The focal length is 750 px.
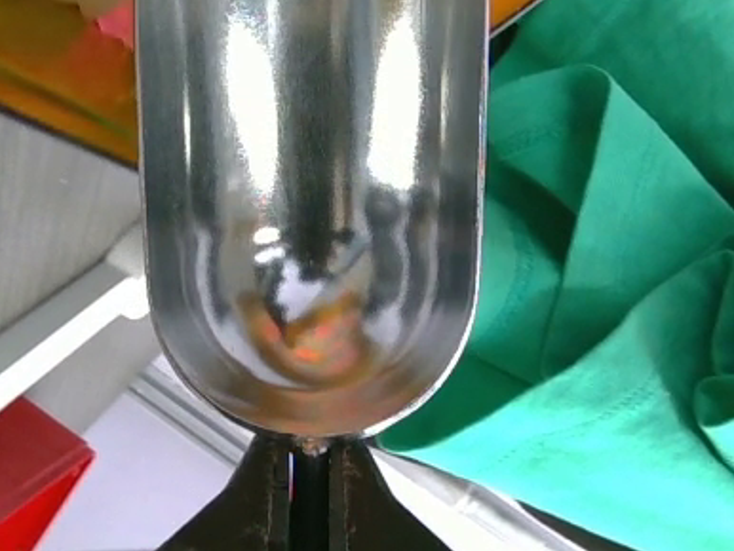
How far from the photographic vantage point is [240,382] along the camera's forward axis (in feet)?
0.347

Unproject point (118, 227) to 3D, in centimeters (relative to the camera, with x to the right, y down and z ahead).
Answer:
(-14.3, -2.8, 42.5)

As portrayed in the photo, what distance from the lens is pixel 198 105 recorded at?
0.101m

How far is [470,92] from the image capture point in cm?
10.5

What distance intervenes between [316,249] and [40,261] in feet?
0.947

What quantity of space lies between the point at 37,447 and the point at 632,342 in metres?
0.329

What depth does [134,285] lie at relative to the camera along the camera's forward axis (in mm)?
434

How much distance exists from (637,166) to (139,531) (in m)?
0.632

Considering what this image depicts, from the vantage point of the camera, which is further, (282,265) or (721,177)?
(721,177)

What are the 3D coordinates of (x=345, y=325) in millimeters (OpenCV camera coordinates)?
(-3, 7, 106)

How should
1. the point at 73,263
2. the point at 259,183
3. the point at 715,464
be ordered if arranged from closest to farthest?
the point at 259,183 < the point at 715,464 < the point at 73,263

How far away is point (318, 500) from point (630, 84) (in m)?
0.205

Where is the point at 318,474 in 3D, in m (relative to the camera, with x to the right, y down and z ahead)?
(-0.007, 0.028, 0.102)

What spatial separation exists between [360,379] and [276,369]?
0.012m

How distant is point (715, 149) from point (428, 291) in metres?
0.184

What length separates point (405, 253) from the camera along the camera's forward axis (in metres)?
0.106

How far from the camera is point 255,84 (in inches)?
3.91

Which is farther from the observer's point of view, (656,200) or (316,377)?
(656,200)

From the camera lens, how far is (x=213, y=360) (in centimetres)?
10.5

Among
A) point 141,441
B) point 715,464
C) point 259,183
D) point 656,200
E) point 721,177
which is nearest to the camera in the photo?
point 259,183

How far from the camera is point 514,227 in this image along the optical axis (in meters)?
0.220

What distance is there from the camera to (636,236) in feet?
0.725

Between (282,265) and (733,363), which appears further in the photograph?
(733,363)
